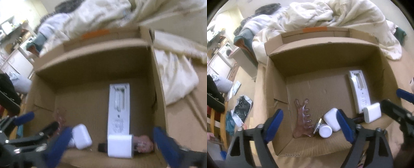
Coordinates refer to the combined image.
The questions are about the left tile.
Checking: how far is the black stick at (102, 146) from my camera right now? Around 17.8 centimeters.
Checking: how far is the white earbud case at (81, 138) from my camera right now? Around 19.2 centimeters.
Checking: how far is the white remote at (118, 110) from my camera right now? Around 19.5 centimeters.
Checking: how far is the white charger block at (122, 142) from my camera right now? Around 13.8 centimeters.
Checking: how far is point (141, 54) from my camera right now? Around 16.5 centimeters.
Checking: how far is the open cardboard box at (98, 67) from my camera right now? Around 21.3 centimeters.
